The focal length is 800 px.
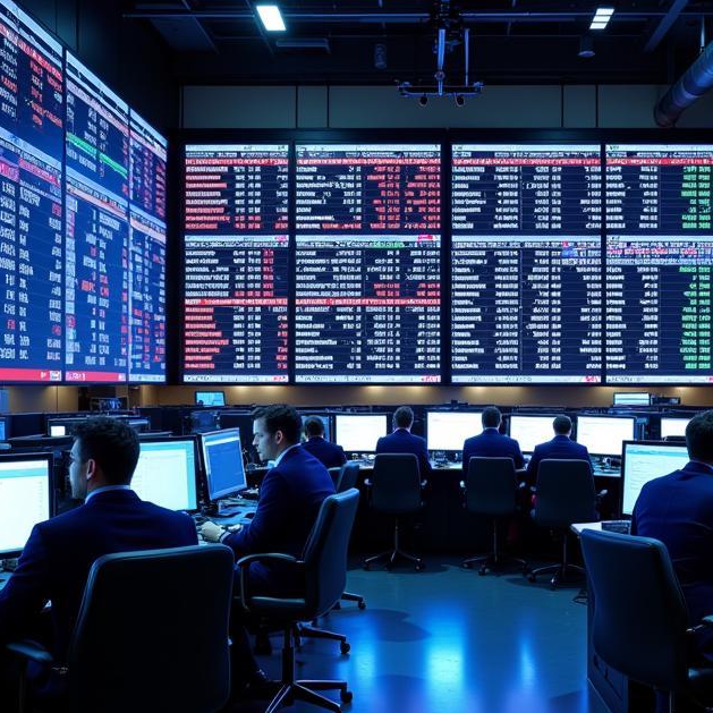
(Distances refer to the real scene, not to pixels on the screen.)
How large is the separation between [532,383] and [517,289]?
3.18 ft

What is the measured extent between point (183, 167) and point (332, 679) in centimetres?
612

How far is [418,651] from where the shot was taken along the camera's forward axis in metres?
4.00

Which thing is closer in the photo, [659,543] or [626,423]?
[659,543]

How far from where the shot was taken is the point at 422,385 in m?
8.30

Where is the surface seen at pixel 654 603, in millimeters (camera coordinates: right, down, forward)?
(856, 710, 2210)

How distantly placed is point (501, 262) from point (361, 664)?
16.7 ft

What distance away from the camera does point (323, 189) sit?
8.28m

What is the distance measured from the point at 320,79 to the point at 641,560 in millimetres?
7314

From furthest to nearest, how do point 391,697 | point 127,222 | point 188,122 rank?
point 188,122, point 127,222, point 391,697

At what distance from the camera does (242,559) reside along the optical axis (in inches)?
123

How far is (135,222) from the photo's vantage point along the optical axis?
7.52 m

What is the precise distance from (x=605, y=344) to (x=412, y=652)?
4869 millimetres

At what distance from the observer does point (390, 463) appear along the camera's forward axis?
5.67 m

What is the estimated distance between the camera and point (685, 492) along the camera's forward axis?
2453mm

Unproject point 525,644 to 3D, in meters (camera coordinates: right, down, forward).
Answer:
(0.88, 1.50, 4.06)

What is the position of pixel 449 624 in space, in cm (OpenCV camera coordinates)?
(53, 152, 446)

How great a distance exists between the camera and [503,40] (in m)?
8.26

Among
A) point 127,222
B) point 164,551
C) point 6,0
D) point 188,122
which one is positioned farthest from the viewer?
point 188,122

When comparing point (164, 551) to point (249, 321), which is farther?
point (249, 321)

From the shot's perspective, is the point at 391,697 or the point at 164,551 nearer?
the point at 164,551

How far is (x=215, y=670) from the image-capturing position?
2156mm

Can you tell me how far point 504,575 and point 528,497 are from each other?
678 mm
